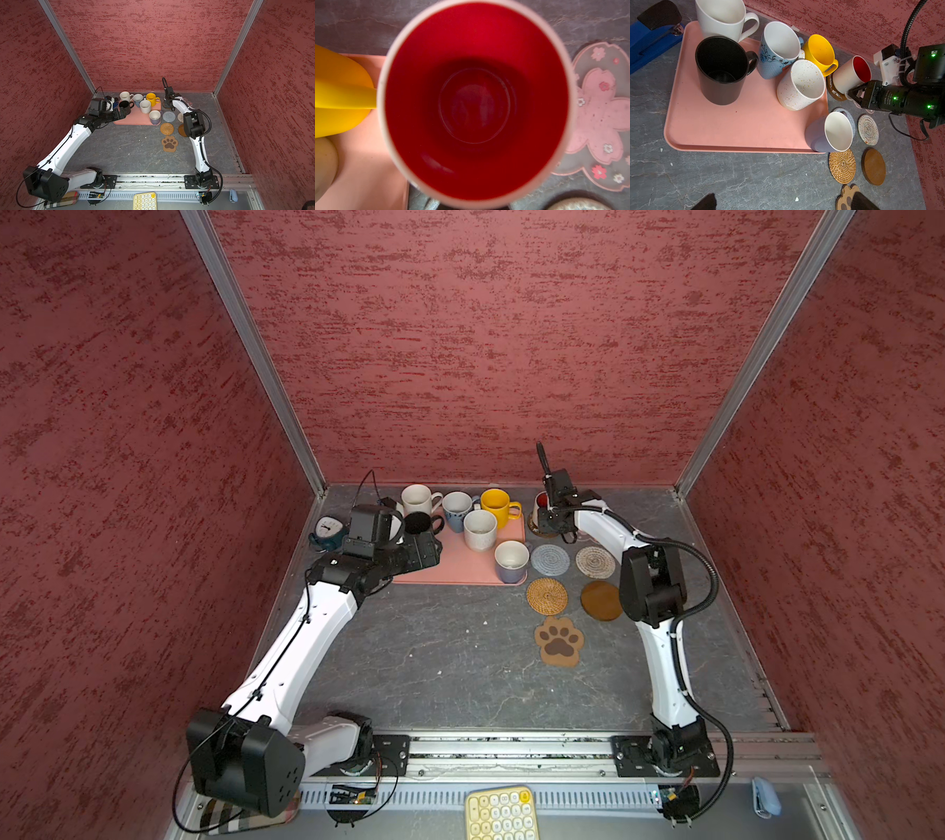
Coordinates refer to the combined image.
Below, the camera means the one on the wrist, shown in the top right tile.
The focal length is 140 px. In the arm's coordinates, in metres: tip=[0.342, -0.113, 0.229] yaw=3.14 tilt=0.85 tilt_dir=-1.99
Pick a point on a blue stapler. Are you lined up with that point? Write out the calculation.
Blue stapler: at (637, 42)
Going straight down, the gripper lands at: (737, 178)
Gap right in the picture ~ -0.182 m
Gap up in the picture ~ 0.206 m
Picture right, in the arm's axes = (cos(yaw), sin(yaw)) = (cos(3.14), sin(3.14)) = (-1.000, 0.002)
Picture up, in the arm's axes = (-sin(yaw), cos(yaw)) = (-0.002, -1.000)
Move = gap right * picture right + gap up * picture up = -0.182 * (-1.000, 0.002) + 0.206 * (-0.002, -1.000) = (0.182, -0.206) m
New position = tip + move = (0.342, -0.113) + (0.182, -0.206) = (0.524, -0.319) m
Distance to move = sqrt(0.182**2 + (-0.206)**2) = 0.275 m
Lined up (within 0.02 m)? 0.275 >= 0.02, so no
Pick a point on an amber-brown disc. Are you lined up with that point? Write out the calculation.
Amber-brown disc: at (834, 93)
Going straight down, the gripper lands at: (737, 178)
Gap right in the picture ~ 0.280 m
Gap up in the picture ~ 0.232 m
Picture right, in the arm's axes = (cos(yaw), sin(yaw)) = (cos(3.14), sin(3.14)) = (-1.000, 0.002)
Picture up, in the arm's axes = (-sin(yaw), cos(yaw)) = (-0.002, -1.000)
Move = gap right * picture right + gap up * picture up = 0.280 * (-1.000, 0.002) + 0.232 * (-0.002, -1.000) = (-0.280, -0.231) m
New position = tip + move = (0.342, -0.113) + (-0.280, -0.231) = (0.062, -0.344) m
Distance to move = sqrt((-0.280)**2 + (-0.231)**2) = 0.363 m
Lined up (within 0.02 m)? 0.363 >= 0.02, so no
